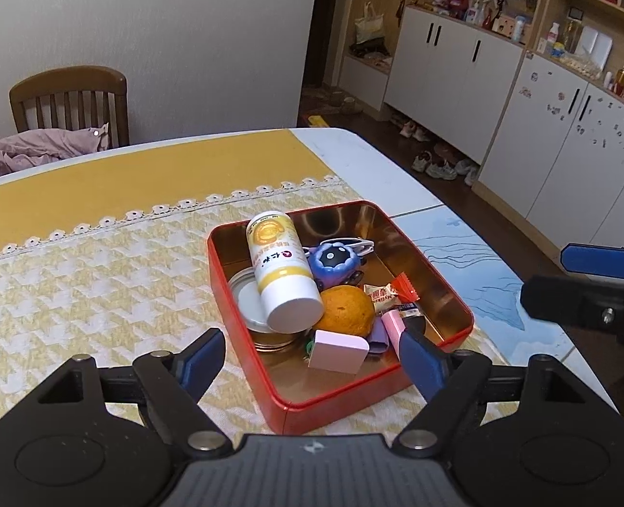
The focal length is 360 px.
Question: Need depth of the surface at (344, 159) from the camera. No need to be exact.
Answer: about 582 millimetres

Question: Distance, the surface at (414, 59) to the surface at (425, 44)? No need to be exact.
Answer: about 149 millimetres

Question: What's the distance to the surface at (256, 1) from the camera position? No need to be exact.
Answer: about 1004 millimetres

